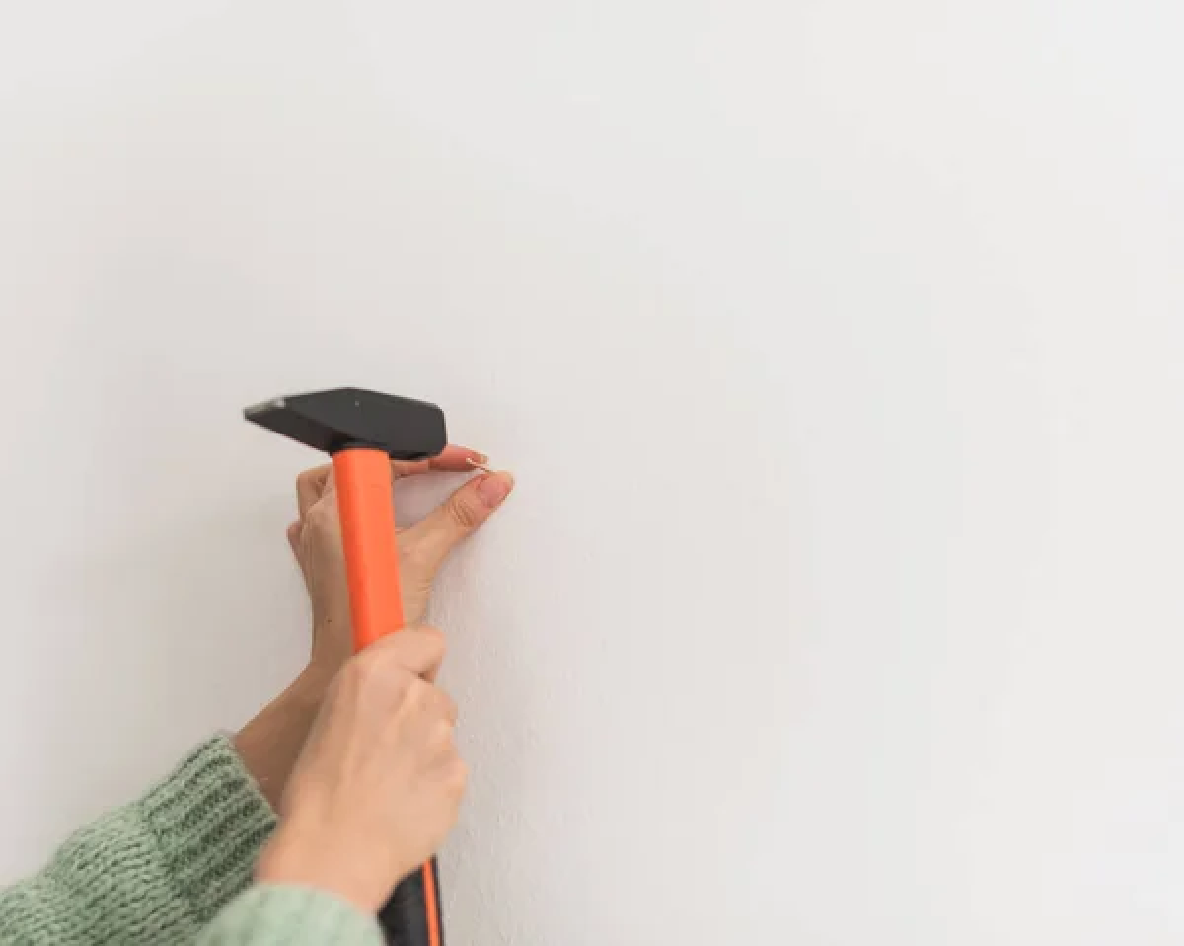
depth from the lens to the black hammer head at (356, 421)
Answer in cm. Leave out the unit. 78.5
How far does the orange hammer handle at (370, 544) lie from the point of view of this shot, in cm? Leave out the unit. 78.9
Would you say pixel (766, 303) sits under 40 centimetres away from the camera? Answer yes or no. No.
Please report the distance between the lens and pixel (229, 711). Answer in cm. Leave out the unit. 93.6
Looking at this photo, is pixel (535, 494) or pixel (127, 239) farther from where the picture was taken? pixel (127, 239)
